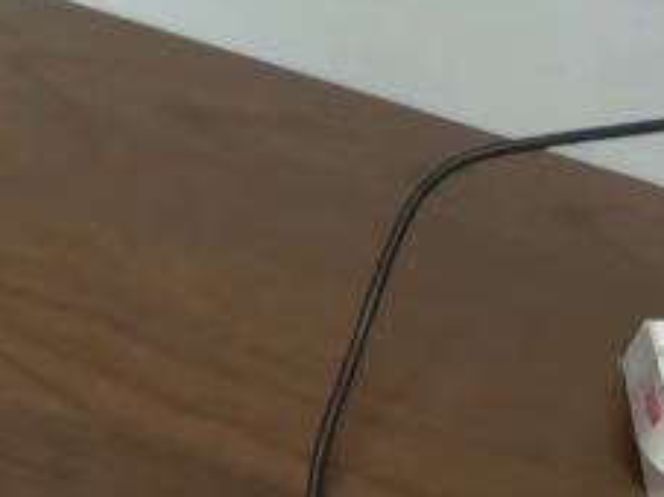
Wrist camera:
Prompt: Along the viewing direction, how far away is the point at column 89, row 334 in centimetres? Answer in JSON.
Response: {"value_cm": 35.9}

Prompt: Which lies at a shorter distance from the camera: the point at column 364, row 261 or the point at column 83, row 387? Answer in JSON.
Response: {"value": "point at column 83, row 387"}

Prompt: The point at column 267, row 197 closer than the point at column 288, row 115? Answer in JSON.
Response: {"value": true}

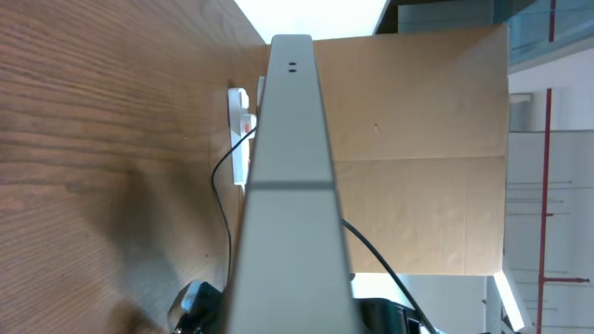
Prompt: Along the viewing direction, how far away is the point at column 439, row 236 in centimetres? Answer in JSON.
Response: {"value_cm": 104.1}

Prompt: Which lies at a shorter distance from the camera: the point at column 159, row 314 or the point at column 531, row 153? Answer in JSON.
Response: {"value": "point at column 159, row 314"}

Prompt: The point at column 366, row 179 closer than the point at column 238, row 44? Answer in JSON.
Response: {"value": false}

